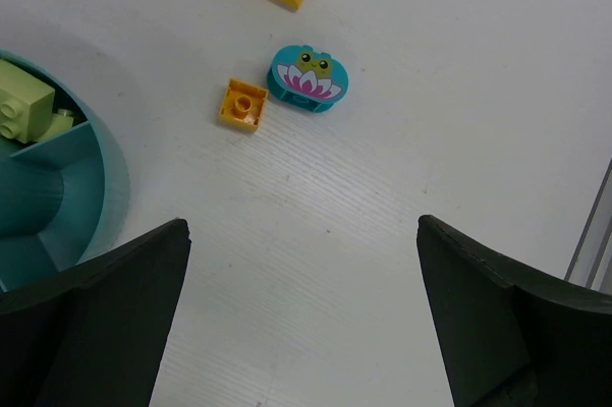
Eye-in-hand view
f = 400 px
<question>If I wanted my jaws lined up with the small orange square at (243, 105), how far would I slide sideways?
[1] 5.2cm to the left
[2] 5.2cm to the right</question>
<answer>[1] 5.2cm to the left</answer>
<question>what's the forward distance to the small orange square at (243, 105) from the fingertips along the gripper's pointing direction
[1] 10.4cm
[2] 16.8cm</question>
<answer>[2] 16.8cm</answer>
